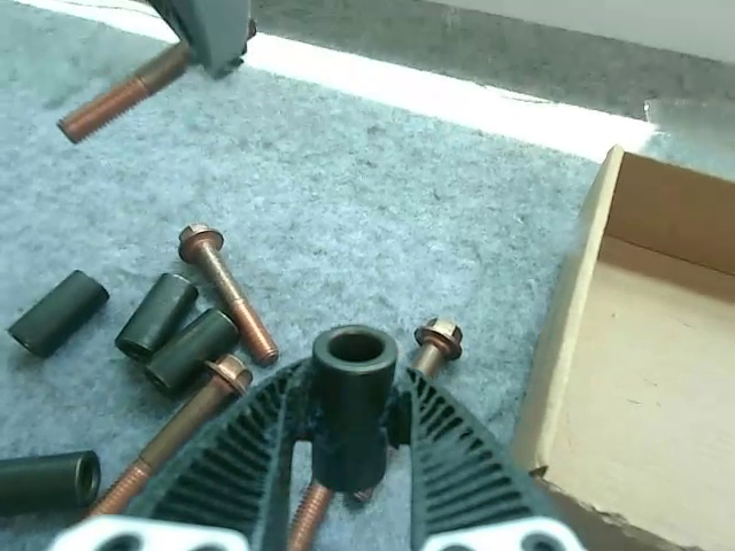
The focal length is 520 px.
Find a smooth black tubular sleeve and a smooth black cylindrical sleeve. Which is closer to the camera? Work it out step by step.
Smooth black tubular sleeve: at (49, 482), depth: about 16.5 cm
Smooth black cylindrical sleeve: at (44, 327), depth: about 20.1 cm
Depths: 16.5 < 20.1
Closer: smooth black tubular sleeve
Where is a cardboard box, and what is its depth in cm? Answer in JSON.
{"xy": [626, 429], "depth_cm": 19.8}
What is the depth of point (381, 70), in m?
0.351
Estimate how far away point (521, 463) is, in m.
0.155
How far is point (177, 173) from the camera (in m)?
0.277
